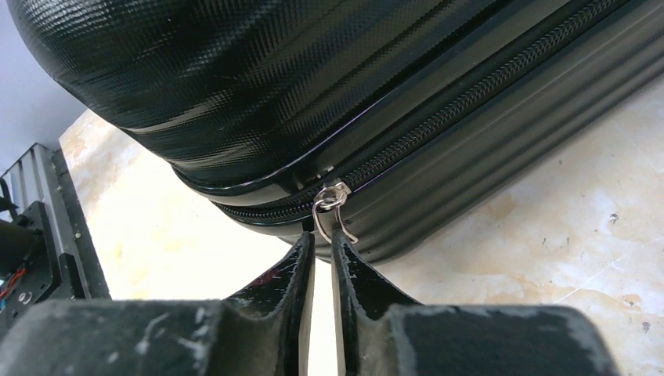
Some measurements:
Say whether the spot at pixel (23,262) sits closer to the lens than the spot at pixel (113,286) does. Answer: No.
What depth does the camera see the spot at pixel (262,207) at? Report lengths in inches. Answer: 5.9 inches.
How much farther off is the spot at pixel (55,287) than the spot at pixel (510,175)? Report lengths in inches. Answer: 6.8 inches.
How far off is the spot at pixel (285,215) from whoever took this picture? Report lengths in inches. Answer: 5.9 inches.
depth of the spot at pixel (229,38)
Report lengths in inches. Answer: 3.5 inches.
